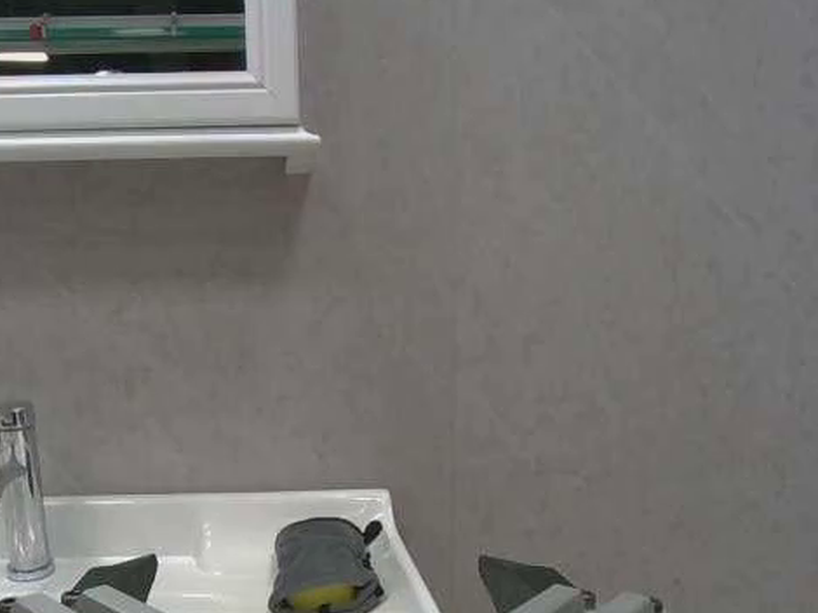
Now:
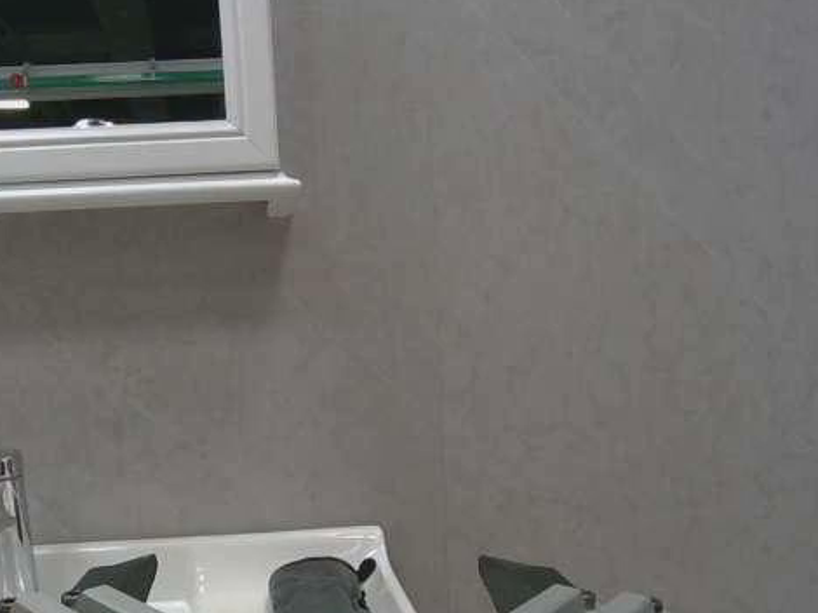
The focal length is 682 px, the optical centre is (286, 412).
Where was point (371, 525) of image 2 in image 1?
[379, 487]
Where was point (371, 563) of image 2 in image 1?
[377, 526]
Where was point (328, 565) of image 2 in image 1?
[334, 525]
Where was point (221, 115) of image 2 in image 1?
[242, 67]
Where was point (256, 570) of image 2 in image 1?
[263, 527]
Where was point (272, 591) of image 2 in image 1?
[278, 549]
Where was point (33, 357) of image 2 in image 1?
[47, 310]
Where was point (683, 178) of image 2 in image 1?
[714, 145]
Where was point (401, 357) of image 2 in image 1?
[415, 321]
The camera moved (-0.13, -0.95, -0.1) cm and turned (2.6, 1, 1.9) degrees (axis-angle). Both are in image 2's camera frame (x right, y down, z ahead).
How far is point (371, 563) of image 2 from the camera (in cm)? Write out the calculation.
Match in image 1: (377, 526)
Lens distortion: small
Without the rotation = (377, 526) rotated by (-2.6, -1, -1.9) degrees = (370, 555)
Disparity in y = 555 − 563 = -8 px, too small to triangulate
Estimated depth ≈ 74.2 cm
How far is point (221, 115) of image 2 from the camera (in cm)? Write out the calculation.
Match in image 1: (242, 67)
Lens distortion: small
Without the rotation = (242, 67) rotated by (-2.6, -1, -1.9) degrees = (220, 106)
Disparity in y = 106 − 115 = -9 px, too small to triangulate
Estimated depth ≈ 67.4 cm
